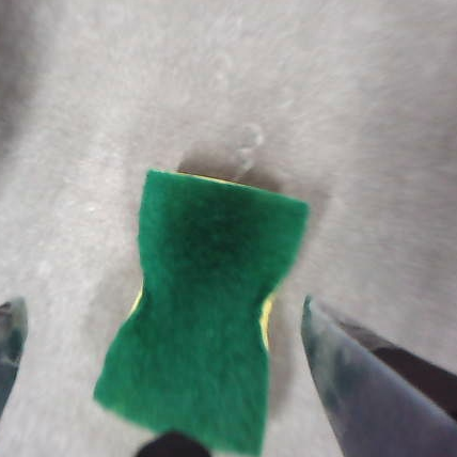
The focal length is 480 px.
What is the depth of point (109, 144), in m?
0.238
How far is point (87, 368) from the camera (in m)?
0.224
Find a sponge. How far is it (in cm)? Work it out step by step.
Pixel: (186, 367)
Opposite edges: (175, 429), (226, 183)
Apparent span = sqrt((226 - 175)^2 + (429 - 183)^2) = 251 px
Actual span ≈ 9.7 cm
Depth = focal length * actual span / apparent span = 480 * 9.7 / 251 = 18.5 cm
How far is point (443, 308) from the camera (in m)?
0.205
